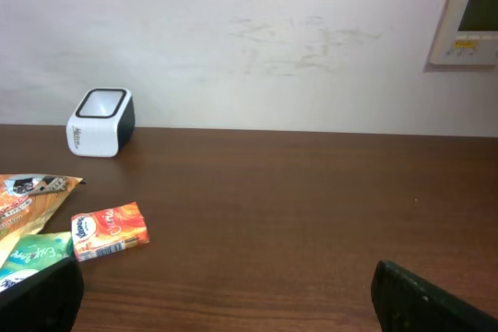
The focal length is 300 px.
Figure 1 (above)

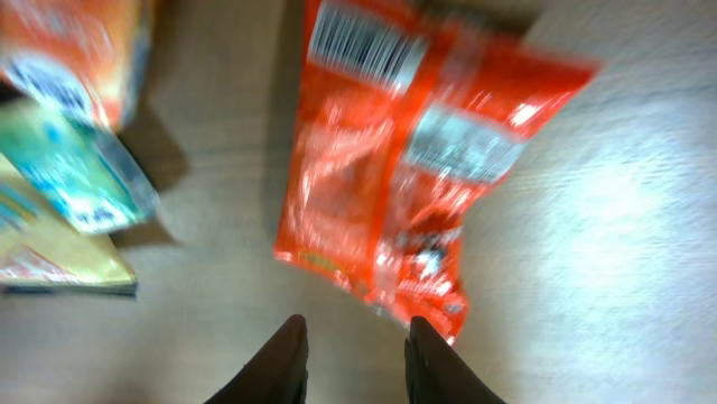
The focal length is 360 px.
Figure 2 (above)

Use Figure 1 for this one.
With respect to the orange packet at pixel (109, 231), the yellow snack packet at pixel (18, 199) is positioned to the left in the frame.
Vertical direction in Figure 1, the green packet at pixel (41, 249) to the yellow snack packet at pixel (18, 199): up.
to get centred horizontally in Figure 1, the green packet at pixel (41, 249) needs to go right.
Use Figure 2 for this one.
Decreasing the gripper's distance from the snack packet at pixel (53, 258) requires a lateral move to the left.
